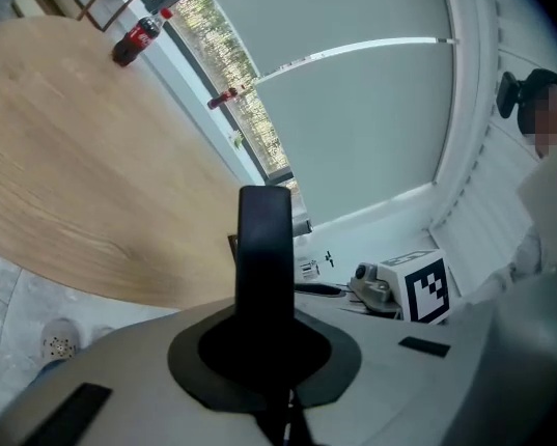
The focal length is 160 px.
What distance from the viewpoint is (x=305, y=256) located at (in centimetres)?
232.4

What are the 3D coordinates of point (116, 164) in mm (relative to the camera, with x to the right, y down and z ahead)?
(-247, -92, 158)

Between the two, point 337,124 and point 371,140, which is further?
point 371,140

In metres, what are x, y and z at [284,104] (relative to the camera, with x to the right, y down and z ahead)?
(0.065, -0.835, 0.950)

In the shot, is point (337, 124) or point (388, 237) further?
point (388, 237)

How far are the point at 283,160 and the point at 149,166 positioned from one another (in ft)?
4.70

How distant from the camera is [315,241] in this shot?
2.20 m

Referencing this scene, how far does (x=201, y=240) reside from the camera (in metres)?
0.32

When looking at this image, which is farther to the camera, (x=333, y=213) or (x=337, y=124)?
(x=333, y=213)

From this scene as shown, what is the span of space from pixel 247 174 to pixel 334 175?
913 millimetres

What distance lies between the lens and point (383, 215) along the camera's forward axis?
1.97m

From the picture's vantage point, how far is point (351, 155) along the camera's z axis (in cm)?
136.7

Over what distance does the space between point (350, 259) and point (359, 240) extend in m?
0.33

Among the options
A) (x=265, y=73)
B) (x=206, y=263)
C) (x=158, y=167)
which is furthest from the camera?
(x=265, y=73)

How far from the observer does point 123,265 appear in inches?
5.67

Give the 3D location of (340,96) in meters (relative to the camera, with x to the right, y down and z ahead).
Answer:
(0.486, -0.919, 0.948)

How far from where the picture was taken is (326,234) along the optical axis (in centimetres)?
216.1

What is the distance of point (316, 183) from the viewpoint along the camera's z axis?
1.58 metres

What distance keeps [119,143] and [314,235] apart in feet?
7.22

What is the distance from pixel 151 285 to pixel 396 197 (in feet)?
8.62

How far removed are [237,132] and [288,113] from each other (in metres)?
0.40

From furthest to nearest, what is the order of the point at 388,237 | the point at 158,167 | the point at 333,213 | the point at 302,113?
the point at 388,237, the point at 333,213, the point at 302,113, the point at 158,167

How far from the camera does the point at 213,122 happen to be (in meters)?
0.79
